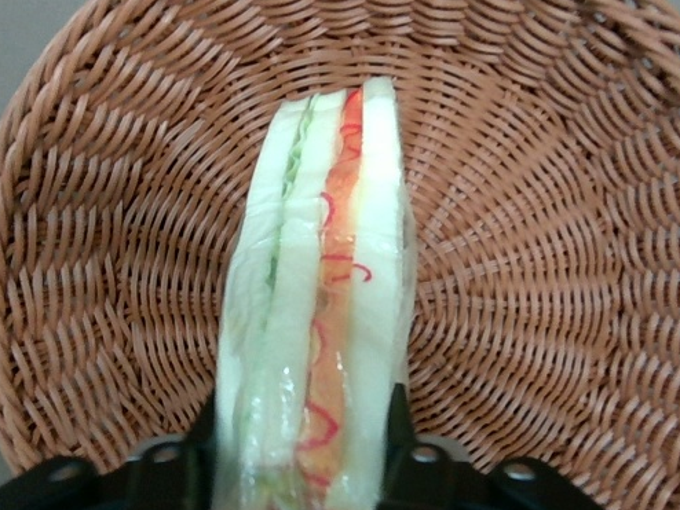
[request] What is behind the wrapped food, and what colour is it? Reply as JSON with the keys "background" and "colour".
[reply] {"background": "woven wicker basket", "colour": "brown"}
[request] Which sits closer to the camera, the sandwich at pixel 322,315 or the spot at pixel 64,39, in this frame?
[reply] The sandwich at pixel 322,315 is closer to the camera.
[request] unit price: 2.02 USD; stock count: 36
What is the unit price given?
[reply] The unit price is 2.02 USD.
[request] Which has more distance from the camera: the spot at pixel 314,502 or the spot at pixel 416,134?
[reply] The spot at pixel 416,134 is the farther one.
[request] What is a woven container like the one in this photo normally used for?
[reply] It is normally used for holding, carrying or storing things.
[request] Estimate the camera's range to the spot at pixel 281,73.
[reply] Depth: 22 centimeters.
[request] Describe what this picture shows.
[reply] A wrapped sandwich with white bread and an orange and green filling is held between black gripper fingers over a round brown wicker basket.
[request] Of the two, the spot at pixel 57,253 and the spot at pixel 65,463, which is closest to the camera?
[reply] The closer one is the spot at pixel 65,463.
